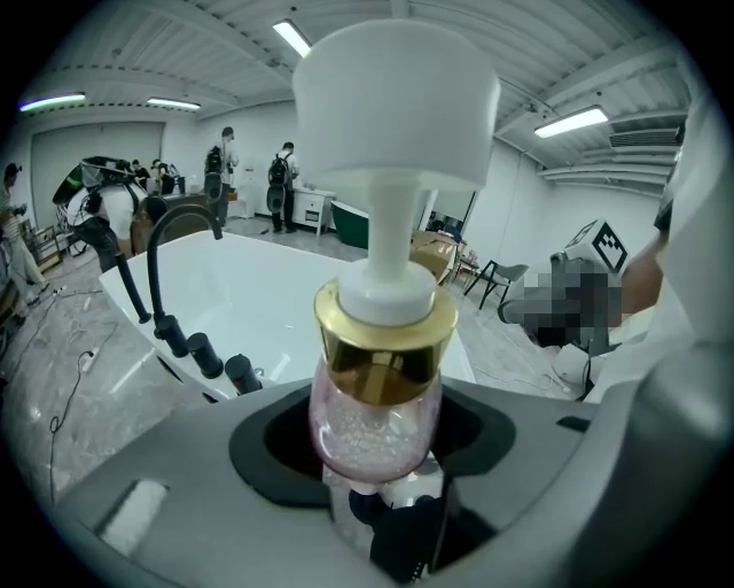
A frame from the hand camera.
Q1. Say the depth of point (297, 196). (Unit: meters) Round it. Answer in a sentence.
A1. The camera is separated from point (297, 196) by 2.8 m.

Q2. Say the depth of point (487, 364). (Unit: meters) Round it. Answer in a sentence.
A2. The camera is separated from point (487, 364) by 1.4 m.

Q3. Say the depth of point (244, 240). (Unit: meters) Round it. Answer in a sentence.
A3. The camera is separated from point (244, 240) by 0.8 m.

